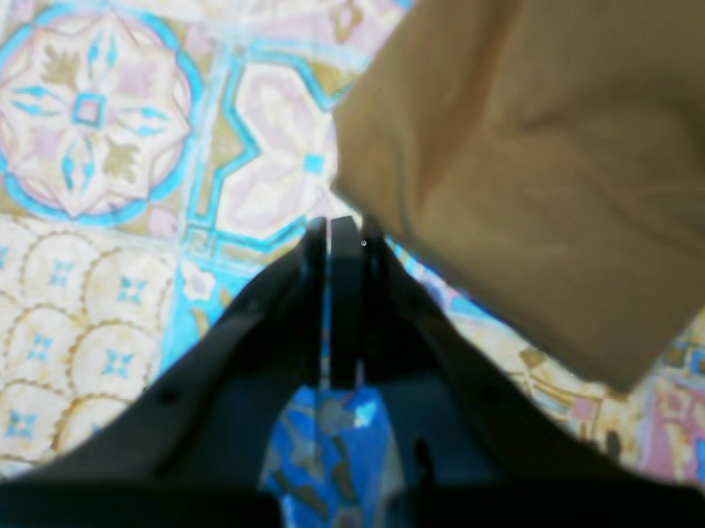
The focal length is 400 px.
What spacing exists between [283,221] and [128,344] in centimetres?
7.7

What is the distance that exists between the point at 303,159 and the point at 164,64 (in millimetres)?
67

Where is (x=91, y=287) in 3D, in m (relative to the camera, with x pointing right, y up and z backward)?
(-0.101, -0.009, -0.151)

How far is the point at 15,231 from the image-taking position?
0.15 m

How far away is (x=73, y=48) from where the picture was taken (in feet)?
0.51

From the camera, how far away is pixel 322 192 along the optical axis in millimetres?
154

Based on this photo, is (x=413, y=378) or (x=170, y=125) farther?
(x=170, y=125)

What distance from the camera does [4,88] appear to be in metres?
0.15

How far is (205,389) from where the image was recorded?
2.52 inches

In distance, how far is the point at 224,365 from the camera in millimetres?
69

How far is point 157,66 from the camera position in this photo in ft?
0.51

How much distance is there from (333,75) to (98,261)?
0.12 metres

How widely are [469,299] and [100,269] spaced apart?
141mm

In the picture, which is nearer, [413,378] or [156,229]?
[413,378]

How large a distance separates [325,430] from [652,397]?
4.86 inches

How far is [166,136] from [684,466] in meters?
0.23

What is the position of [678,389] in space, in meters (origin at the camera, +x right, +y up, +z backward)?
(0.122, -0.047, -0.151)

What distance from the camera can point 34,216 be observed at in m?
0.15

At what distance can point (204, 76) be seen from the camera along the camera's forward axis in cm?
15.5

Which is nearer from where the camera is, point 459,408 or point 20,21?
point 459,408

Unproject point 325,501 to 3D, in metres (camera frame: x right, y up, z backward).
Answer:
(-0.010, -0.090, -0.149)
